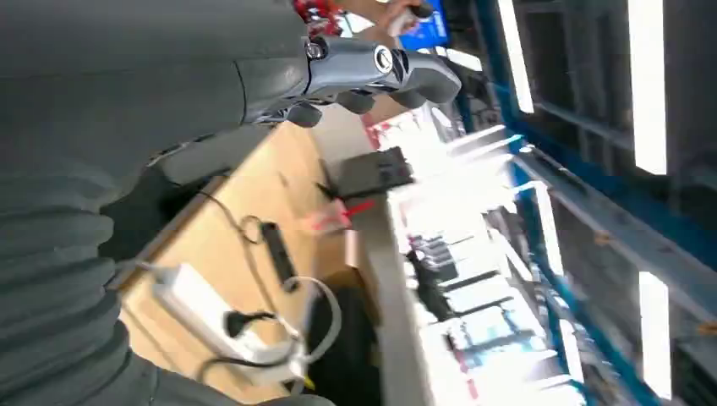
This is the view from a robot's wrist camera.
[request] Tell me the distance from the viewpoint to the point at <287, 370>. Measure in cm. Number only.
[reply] 52.6
